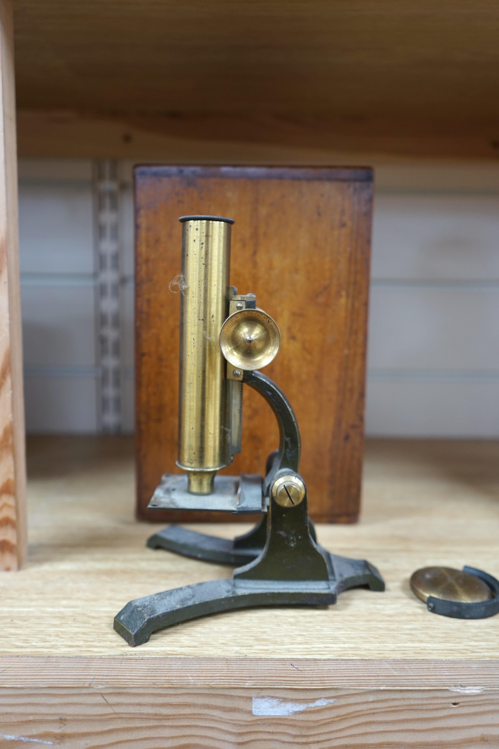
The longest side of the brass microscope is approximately 23.5 centimeters.
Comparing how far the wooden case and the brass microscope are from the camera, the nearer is the brass microscope.
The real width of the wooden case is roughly 17.1 centimeters.
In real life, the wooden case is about 26.0 centimeters long.
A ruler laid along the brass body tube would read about 16.3 centimeters.
